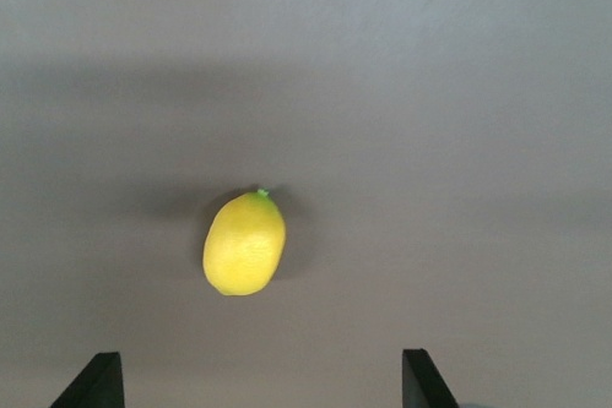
The lemon width in millimetres? Roughly is fine.
59
Measure the lemon for me, longest side. Answer in millimetres. Roughly is fine.
87
How far does the camera sit from the lemon in millimetres? Roughly is fine.
363
